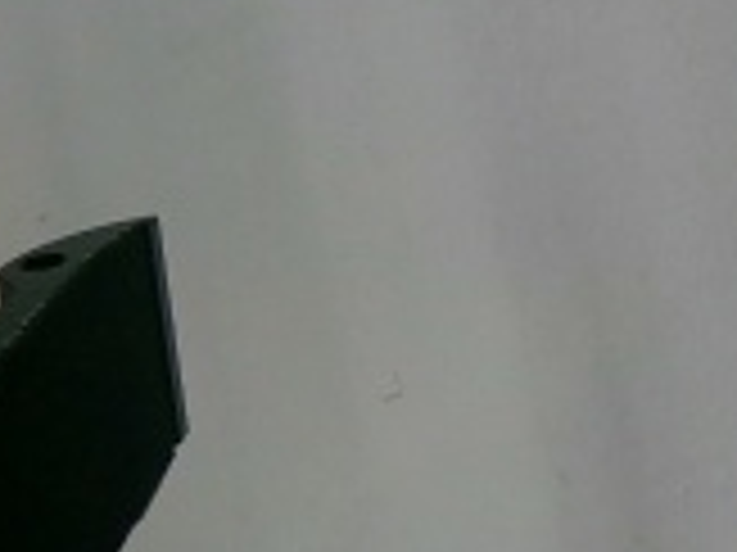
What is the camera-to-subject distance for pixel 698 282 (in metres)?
0.267

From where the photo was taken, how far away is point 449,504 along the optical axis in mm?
279

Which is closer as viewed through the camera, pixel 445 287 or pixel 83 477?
pixel 83 477

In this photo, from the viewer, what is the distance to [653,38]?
26.6cm

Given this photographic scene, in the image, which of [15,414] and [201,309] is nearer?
[15,414]

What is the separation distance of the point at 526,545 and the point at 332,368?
0.073m

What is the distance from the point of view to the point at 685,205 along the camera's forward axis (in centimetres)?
26.7

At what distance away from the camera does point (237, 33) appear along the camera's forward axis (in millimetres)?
280

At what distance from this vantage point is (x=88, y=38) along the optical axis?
28.6 cm

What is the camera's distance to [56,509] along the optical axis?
82 mm

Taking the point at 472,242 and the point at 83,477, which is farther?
the point at 472,242

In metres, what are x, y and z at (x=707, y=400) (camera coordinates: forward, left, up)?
(0.269, -0.095, -0.035)

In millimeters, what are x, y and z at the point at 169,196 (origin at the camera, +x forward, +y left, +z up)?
(285, 54, 23)

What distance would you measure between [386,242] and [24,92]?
0.357 ft

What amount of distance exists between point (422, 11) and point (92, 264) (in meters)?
0.204

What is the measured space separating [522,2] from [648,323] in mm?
97

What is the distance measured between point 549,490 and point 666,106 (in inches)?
4.44

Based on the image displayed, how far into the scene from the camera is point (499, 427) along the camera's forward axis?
276 mm

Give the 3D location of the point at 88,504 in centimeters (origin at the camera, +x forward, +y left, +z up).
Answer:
(8.7, 2.2, -1.8)

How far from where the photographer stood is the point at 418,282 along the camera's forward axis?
10.91 inches

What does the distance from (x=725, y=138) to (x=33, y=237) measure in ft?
0.639
